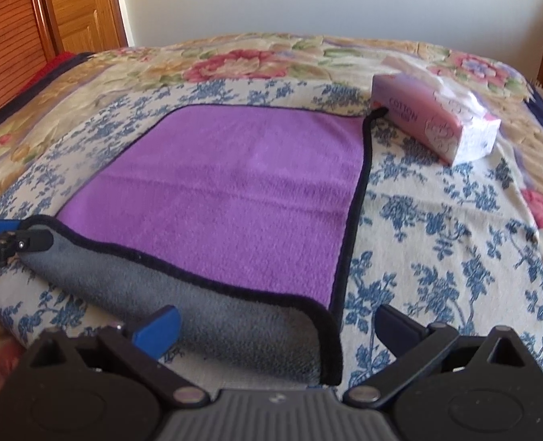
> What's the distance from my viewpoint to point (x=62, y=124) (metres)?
about 0.521 metres
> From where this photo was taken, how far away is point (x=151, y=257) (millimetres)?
about 198 millimetres
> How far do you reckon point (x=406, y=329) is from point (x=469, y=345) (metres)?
about 0.028 metres
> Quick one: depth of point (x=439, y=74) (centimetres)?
about 57.7 centimetres
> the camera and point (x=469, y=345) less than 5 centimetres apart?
no
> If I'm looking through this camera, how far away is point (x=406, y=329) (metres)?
about 0.097 metres
